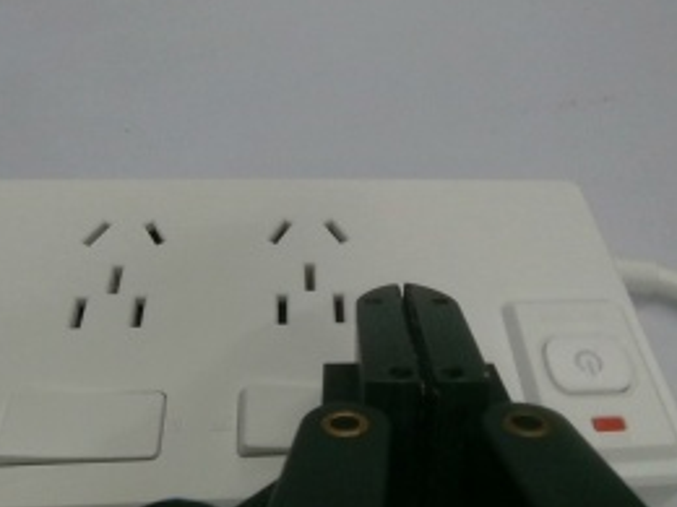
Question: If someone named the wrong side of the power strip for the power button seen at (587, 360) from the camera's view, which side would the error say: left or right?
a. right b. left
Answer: b

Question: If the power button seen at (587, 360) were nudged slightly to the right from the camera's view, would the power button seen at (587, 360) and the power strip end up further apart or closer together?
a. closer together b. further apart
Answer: b

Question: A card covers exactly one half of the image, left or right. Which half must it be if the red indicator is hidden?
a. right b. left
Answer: a

